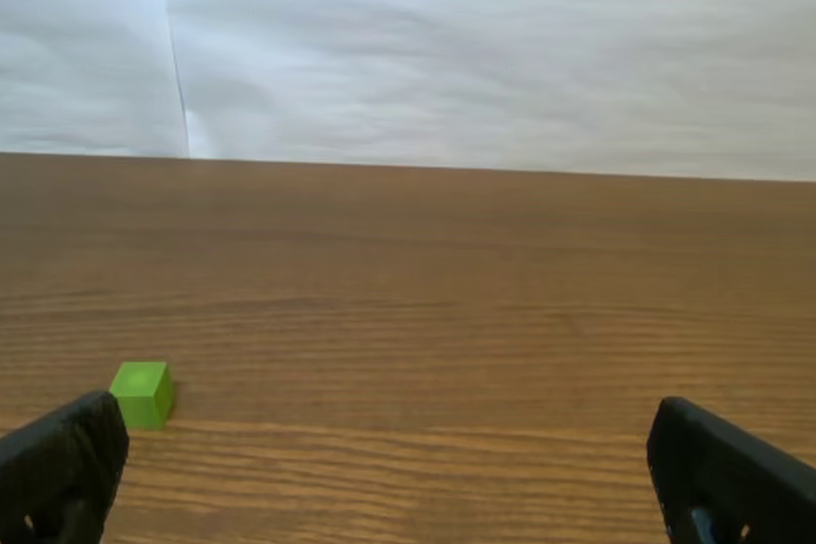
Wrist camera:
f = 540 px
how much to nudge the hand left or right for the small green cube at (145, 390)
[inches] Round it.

5 in to the left.

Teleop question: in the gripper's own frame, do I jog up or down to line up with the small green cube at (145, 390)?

Down.

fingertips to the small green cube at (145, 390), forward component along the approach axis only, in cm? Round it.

15 cm.

